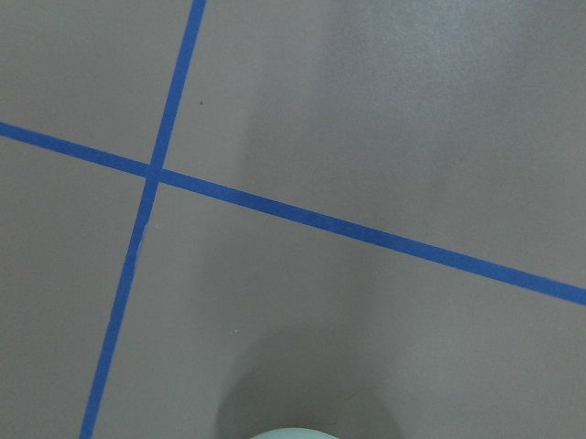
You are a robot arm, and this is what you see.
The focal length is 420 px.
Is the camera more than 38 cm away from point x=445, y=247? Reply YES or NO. NO
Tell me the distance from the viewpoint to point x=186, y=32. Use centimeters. 29.9 cm
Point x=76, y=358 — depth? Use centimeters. 31.5 cm
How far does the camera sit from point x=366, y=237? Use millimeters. 284 mm
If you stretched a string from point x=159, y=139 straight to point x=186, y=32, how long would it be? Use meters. 0.078 m
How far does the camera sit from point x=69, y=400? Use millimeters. 317 mm
